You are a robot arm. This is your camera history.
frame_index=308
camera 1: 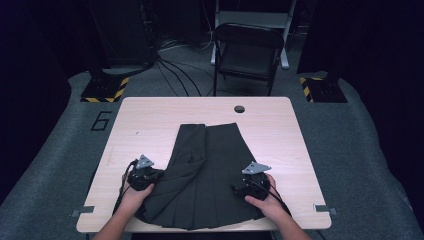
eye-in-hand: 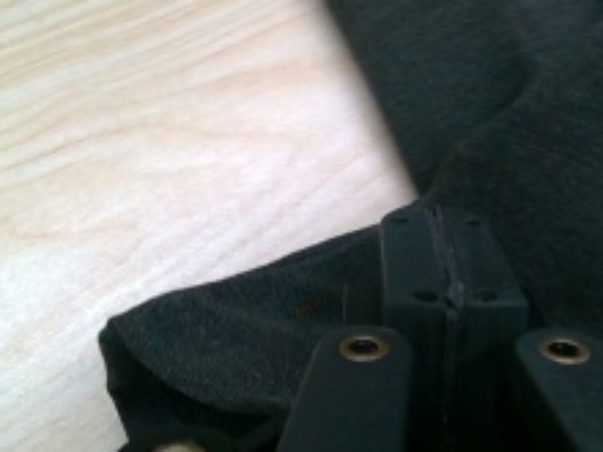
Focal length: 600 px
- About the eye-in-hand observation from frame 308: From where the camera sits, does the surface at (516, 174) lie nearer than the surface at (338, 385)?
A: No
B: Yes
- A
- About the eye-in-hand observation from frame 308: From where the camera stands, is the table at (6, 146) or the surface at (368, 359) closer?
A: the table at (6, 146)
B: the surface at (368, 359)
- B
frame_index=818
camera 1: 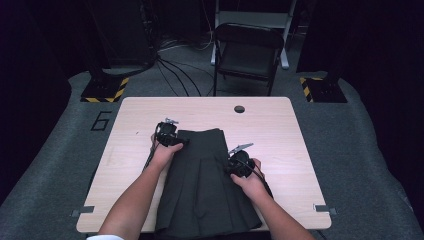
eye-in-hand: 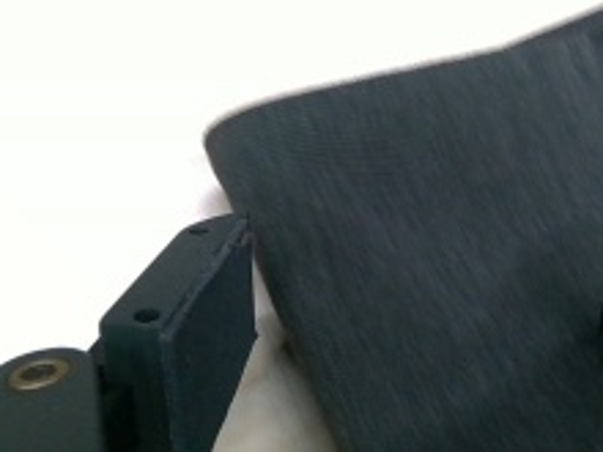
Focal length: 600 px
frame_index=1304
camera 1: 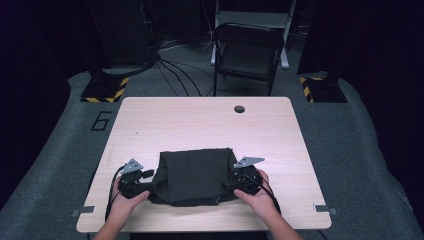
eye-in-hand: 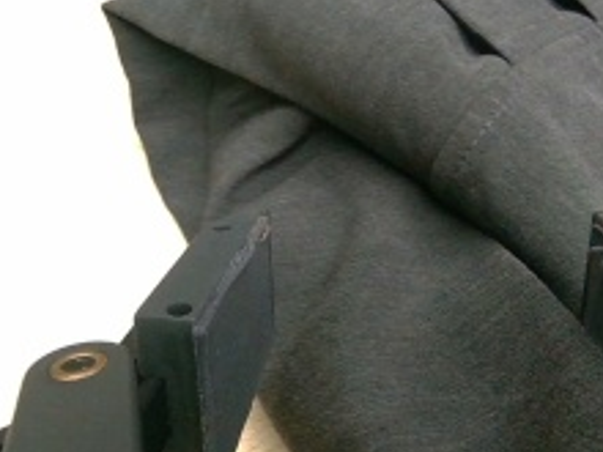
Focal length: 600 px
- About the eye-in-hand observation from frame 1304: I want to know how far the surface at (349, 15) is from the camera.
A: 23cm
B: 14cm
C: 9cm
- B
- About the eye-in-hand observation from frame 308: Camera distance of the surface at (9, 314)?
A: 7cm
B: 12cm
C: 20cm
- B
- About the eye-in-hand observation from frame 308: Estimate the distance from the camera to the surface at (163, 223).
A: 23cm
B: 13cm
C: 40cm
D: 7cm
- B
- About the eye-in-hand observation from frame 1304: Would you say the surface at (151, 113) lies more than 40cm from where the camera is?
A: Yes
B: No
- B
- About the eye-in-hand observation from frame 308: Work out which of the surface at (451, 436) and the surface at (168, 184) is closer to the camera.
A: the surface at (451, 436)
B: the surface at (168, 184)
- A
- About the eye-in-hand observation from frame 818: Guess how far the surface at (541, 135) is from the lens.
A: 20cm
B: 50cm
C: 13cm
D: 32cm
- C
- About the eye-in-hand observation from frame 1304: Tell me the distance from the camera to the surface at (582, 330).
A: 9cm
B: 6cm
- A
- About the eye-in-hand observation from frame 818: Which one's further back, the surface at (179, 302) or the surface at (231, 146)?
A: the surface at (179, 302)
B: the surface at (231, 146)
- B
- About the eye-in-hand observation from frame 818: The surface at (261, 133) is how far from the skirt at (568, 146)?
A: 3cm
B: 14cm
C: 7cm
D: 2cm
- C
